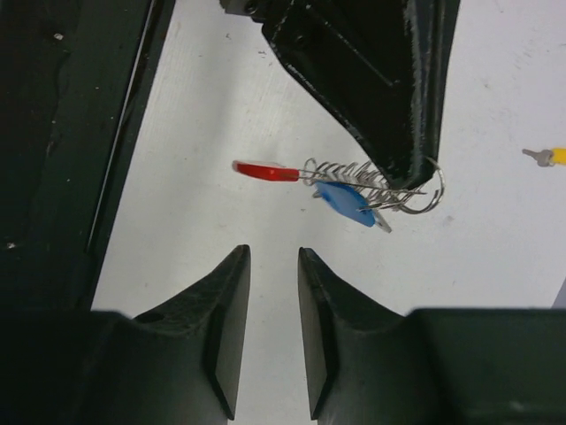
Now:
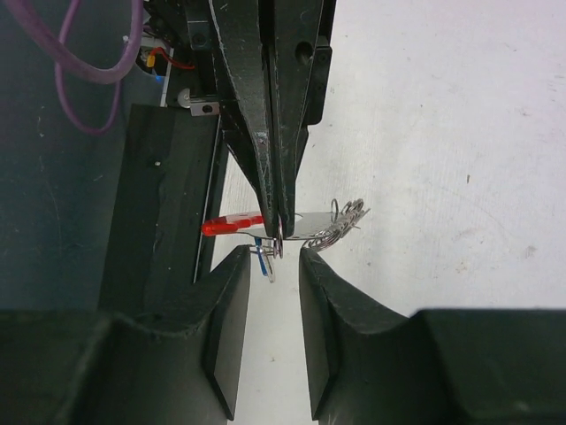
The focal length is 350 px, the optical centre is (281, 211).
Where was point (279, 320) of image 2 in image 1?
[198, 255]
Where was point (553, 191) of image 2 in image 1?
[484, 168]
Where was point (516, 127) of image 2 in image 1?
[475, 96]
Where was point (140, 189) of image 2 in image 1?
[29, 67]
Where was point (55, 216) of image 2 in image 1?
out of view
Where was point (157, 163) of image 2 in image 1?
[59, 36]
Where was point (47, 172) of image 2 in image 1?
out of view
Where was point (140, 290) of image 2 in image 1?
[25, 202]
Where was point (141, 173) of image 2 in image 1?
[31, 45]
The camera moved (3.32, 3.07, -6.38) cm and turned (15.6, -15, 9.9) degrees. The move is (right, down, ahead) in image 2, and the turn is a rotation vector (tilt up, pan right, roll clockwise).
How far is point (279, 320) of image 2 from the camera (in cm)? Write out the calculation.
Same point in image 1: (198, 255)
Lens distortion: small
Corrected for the turn = (198, 255) rotated by (-15.6, 15, -9.9) degrees = (306, 362)
Disparity in y = 362 - 320 = 42 px
Pixels from centre = 362 - 211 = 151 px
Depth = (focal length · move down - pixels from centre · move ahead) / disparity = (350 · 3.07 - 151 · (-6.38)) / 42 = (1074.5 - (-963.38)) / 42 = 2037.88 / 42 = 48.5 cm
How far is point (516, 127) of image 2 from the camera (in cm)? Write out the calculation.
Same point in image 1: (475, 96)
Lens distortion: small
Corrected for the turn = (475, 96) rotated by (-15.6, 15, -9.9) degrees = (578, 140)
Disparity in x = 578 - 516 = 62 px
Pixels from centre = 578 - 281 = 297 px
Depth = (focal length · move right - pixels from centre · move ahead) / disparity = (350 · 3.32 - 297 · (-6.38)) / 62 = (1162 - (-1894.86)) / 62 = 3056.86 / 62 = 49.3 cm
